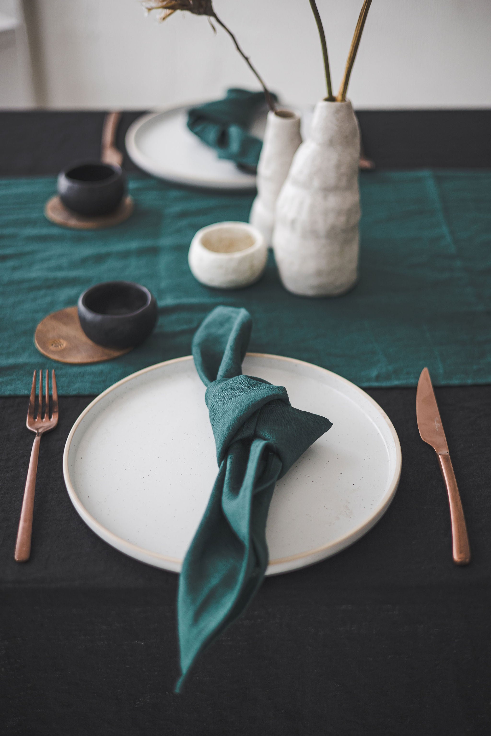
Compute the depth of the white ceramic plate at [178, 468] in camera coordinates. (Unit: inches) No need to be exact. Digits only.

27

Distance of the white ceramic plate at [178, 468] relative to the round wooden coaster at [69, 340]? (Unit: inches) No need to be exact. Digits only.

9

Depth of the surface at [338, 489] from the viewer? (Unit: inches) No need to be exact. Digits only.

27

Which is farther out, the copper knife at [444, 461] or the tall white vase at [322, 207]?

tall white vase

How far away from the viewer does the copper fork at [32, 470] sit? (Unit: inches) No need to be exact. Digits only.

27

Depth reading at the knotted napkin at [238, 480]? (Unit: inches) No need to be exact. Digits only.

26

